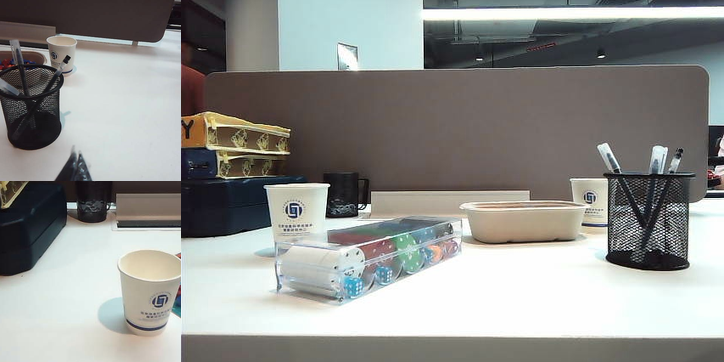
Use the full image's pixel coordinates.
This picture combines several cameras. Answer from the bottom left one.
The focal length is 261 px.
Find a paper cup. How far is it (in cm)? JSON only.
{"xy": [151, 291], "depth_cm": 27.0}
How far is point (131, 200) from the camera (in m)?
0.667
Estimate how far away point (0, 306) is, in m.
0.362
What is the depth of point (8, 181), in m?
0.441
